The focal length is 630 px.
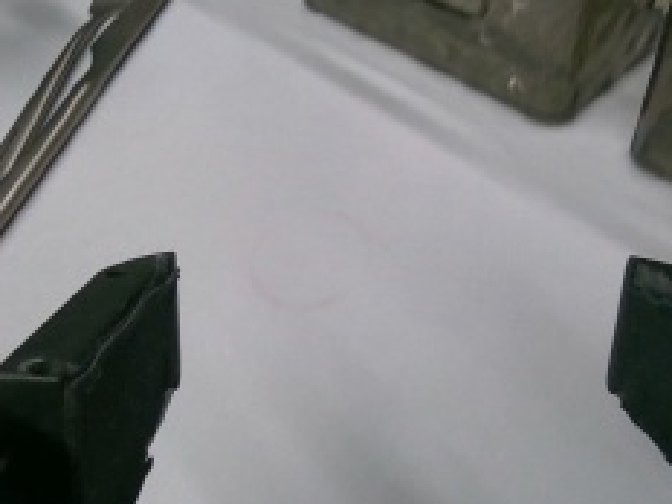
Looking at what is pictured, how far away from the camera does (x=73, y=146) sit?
26.0cm

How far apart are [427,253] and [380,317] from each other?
0.027 m

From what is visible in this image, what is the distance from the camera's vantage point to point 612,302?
0.573 feet

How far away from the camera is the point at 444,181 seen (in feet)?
0.704

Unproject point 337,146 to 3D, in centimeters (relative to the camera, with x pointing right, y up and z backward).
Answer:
(0.1, 3.9, -23.4)

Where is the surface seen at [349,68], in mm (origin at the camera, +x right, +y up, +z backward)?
(5, 77, -264)

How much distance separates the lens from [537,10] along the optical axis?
7.88 inches

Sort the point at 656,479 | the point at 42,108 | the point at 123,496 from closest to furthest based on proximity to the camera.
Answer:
1. the point at 123,496
2. the point at 656,479
3. the point at 42,108

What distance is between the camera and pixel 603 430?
0.505 ft

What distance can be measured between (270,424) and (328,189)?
0.087 meters

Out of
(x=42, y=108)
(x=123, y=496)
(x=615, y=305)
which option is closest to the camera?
(x=123, y=496)

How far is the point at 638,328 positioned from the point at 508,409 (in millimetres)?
75

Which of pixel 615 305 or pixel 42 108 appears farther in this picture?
pixel 42 108

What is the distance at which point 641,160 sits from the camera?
20.5 centimetres

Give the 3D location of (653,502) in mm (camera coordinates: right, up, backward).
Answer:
(71, -56, -142)

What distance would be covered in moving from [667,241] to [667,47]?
0.055m

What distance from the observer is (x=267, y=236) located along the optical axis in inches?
8.37

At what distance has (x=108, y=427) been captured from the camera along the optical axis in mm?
71

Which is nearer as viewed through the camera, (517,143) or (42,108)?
(517,143)

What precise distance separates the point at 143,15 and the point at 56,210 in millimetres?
128

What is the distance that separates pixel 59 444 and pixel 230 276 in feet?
0.464

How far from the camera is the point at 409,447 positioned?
0.525ft
